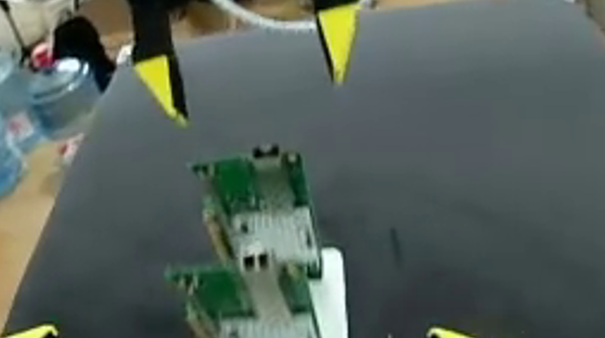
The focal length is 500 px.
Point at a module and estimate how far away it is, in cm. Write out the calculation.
Location: (256, 201)
Edges: (208, 228), (311, 208)
Apparent size = √((311 - 208)² + (228 - 208)²) = 105 px
True size ≈ 6.7 cm
Depth = focal length · true size / apparent size = 500 · 6.7 / 105 = 31.9 cm
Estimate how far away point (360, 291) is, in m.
0.363
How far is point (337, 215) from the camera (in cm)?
42.5
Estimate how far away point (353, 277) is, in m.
0.375
